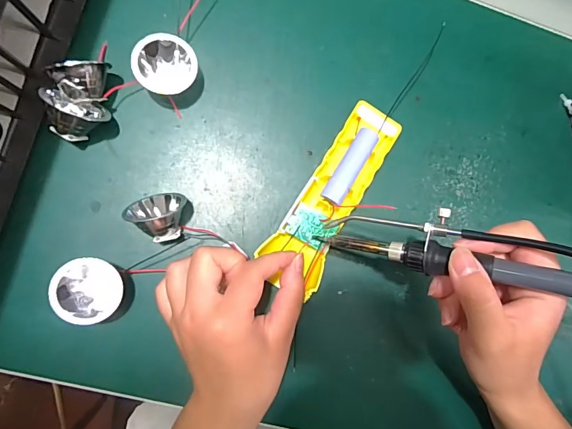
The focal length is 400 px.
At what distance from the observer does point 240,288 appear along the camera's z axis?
0.826 feet

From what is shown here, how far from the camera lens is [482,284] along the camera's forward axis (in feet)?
0.687

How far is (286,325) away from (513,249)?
0.154 m

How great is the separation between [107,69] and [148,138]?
2.22 inches

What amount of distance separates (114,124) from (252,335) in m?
0.198

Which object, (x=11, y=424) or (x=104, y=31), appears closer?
(x=104, y=31)

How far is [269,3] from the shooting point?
33.8cm

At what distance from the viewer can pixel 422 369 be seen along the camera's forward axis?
322 mm

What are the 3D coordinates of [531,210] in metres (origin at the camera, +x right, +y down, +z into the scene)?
(0.223, -0.004, 0.340)

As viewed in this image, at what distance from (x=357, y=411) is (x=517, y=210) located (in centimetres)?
22.4

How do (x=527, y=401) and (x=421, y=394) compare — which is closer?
(x=527, y=401)

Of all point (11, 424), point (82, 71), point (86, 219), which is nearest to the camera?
point (82, 71)

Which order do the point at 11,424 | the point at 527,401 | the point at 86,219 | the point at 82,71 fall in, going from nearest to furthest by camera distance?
the point at 527,401, the point at 82,71, the point at 86,219, the point at 11,424

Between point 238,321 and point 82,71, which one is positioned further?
point 82,71

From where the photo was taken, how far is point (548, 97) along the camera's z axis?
0.348 m

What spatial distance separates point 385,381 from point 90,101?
1.027ft

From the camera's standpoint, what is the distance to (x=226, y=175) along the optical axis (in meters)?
0.327

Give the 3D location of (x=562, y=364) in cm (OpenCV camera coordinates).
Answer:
(24.7, 13.5, 33.3)

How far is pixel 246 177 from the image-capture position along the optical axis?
0.328m

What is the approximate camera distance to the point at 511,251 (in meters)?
0.225

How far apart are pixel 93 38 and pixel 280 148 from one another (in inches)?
6.57

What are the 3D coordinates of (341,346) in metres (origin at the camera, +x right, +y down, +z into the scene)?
(0.046, 0.109, 0.323)

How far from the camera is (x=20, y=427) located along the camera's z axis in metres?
0.556
